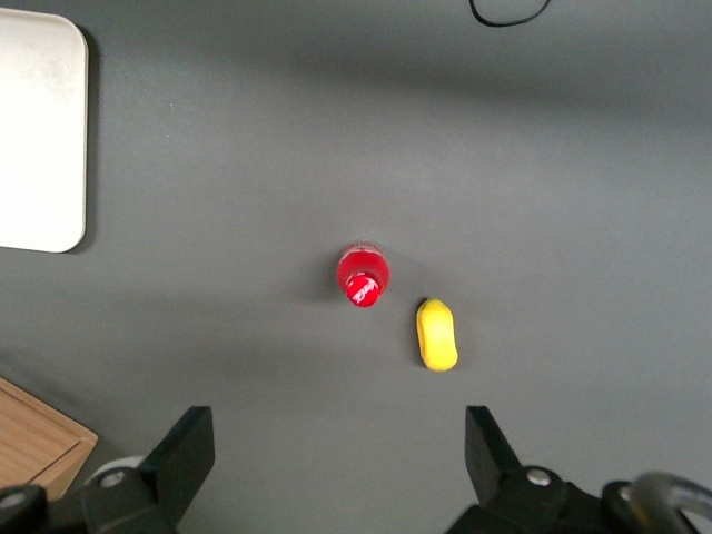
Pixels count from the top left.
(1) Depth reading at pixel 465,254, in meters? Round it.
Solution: 0.53 m.
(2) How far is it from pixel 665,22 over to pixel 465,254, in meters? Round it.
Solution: 0.36 m.
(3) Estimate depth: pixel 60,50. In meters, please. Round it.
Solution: 0.49 m.
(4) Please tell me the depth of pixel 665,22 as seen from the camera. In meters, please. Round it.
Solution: 0.50 m.
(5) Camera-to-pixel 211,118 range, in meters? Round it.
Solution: 0.50 m.
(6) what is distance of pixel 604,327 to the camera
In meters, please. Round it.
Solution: 0.55 m.
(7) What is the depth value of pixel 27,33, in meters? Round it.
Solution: 0.48 m.
